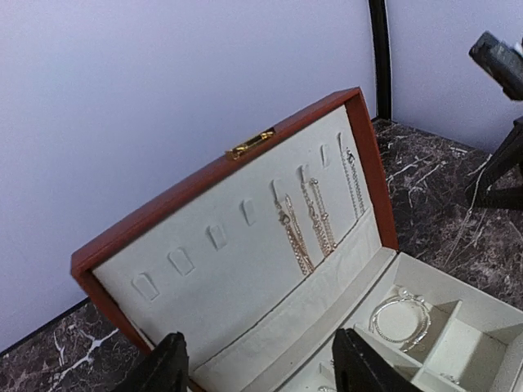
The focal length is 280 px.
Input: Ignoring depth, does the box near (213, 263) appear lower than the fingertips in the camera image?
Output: No.
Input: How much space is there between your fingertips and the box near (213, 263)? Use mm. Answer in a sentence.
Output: That's about 79 millimetres.
